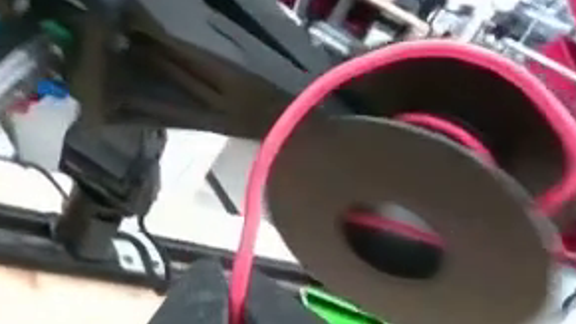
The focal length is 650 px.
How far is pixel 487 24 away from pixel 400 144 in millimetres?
3488

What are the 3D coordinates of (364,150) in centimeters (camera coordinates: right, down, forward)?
(1.7, -0.3, 15.7)

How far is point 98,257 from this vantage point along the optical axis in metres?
0.583

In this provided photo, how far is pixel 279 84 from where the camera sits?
6.61 inches

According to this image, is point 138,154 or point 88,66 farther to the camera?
point 138,154

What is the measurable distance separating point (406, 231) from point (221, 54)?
0.208 feet

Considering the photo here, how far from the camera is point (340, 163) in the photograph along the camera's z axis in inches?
6.38

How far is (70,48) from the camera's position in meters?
0.168

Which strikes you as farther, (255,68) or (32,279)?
(32,279)

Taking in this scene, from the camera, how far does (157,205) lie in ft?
2.504

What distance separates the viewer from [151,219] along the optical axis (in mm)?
725

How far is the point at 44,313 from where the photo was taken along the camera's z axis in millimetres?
513

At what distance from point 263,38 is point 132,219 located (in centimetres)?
49.7

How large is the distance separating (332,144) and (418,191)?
22 mm

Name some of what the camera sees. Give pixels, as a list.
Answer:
- strand arcs (402, 62)
- red cord (247, 225)

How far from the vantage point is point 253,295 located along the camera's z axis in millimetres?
91

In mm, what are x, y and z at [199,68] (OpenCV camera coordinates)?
(-24, -25, 170)
